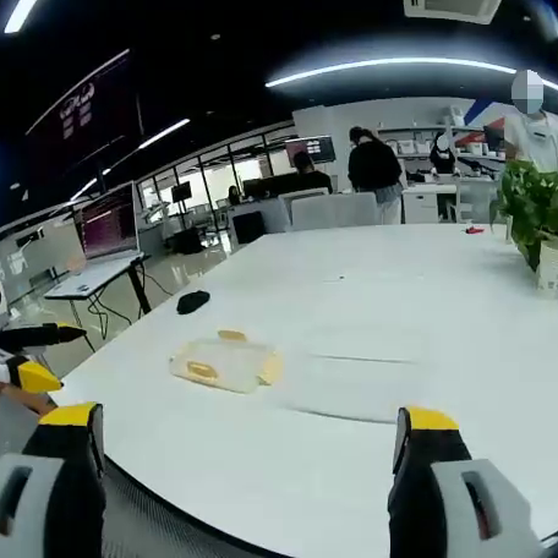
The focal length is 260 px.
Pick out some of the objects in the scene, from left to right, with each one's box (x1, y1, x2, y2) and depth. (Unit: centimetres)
- white desk: [44, 253, 152, 340]; 64.9 cm
- computer monitor: [76, 182, 138, 259]; 79.7 cm
- clear plastic tray: [170, 339, 275, 393]; 40.7 cm
- computer monitor: [171, 181, 192, 203]; 471.5 cm
- black computer mouse: [176, 290, 210, 314]; 66.3 cm
- white office chair: [279, 187, 328, 226]; 215.3 cm
- computer monitor: [285, 136, 337, 168]; 277.1 cm
- white office chair: [292, 193, 379, 231]; 112.5 cm
- white drawer cabinet: [403, 192, 439, 224]; 222.9 cm
- white desk: [403, 184, 456, 224]; 219.4 cm

